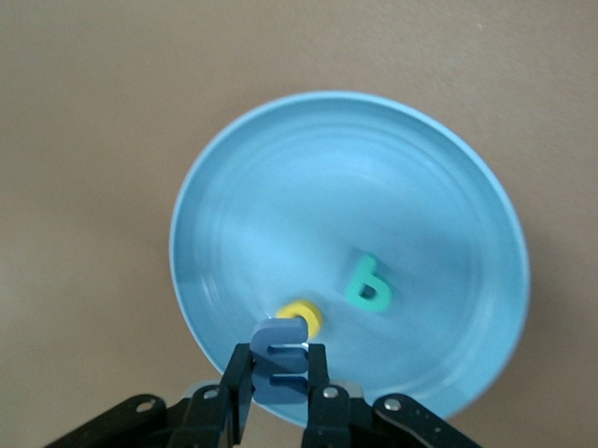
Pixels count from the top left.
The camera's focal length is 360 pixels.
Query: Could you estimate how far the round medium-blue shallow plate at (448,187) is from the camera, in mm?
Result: around 186 millimetres
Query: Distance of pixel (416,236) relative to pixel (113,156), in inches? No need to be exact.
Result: around 8 inches
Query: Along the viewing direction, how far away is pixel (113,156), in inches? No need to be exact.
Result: around 10 inches
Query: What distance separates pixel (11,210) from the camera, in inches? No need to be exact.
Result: around 11 inches
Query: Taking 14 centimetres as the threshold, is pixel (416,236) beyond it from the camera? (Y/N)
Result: Y
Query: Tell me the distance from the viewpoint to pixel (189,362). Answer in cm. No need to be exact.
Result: around 27 centimetres
